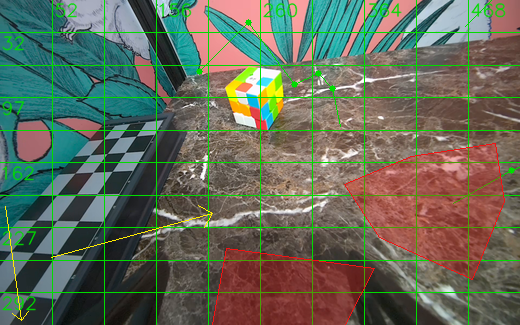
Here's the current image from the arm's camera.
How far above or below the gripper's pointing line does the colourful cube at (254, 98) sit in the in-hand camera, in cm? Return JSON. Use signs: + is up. {"up_cm": 4.7}
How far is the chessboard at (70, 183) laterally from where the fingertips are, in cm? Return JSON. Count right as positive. {"right_cm": -21.3}
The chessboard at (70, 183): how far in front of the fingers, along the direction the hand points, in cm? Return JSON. {"value_cm": 11.3}
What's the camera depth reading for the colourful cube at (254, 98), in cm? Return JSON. {"value_cm": 22.3}
